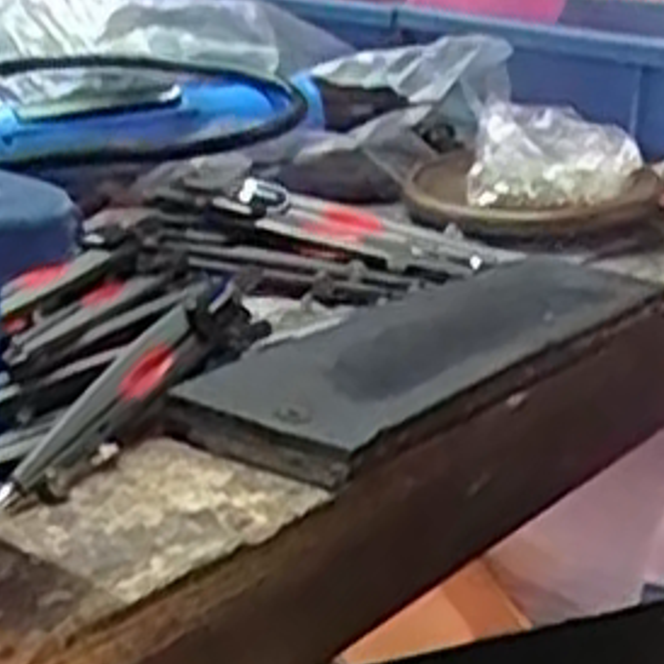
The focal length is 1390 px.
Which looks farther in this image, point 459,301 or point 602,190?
point 602,190

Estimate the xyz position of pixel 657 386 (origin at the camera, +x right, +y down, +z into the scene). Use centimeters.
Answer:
(12.2, 2.0, 51.1)

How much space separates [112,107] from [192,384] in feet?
0.883

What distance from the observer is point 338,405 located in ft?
1.190

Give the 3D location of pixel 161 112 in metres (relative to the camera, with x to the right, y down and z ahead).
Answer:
(-0.072, -0.093, 0.606)

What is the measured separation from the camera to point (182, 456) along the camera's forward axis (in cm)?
35.4

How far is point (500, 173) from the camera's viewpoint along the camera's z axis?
615 mm

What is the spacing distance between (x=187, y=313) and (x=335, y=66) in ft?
1.125

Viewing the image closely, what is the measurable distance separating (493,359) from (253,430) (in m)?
0.089

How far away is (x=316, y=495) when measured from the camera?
1.099 ft

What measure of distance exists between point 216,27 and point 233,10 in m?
0.016

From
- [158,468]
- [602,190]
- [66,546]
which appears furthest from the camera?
[602,190]

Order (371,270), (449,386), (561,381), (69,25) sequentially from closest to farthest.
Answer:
(449,386) → (561,381) → (371,270) → (69,25)

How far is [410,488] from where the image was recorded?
36.8cm

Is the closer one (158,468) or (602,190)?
(158,468)

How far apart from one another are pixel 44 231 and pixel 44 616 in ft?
0.245

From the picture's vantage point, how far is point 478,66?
0.703 meters

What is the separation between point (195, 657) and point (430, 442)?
0.097 m

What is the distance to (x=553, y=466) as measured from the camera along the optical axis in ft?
1.462

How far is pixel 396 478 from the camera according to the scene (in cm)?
36.0

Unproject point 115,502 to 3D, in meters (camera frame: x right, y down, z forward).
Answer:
(-0.050, 0.040, 0.326)

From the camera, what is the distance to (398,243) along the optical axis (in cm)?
53.2

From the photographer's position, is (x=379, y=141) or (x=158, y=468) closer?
(x=158, y=468)
